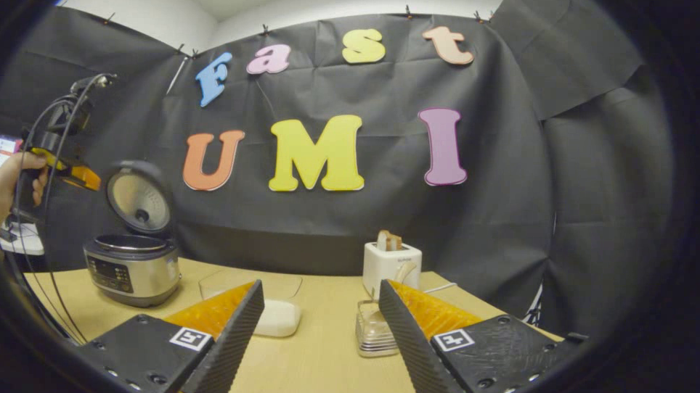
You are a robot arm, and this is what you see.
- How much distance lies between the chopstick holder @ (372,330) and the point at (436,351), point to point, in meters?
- Roughly 0.283m
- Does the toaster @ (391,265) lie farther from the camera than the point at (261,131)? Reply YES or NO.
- NO
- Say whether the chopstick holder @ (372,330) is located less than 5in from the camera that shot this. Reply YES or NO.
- NO
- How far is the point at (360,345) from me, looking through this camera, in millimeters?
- Roughly 305mm
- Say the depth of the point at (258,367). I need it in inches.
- Roughly 9.6in
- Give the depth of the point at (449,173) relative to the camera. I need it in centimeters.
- Roughly 75.1cm
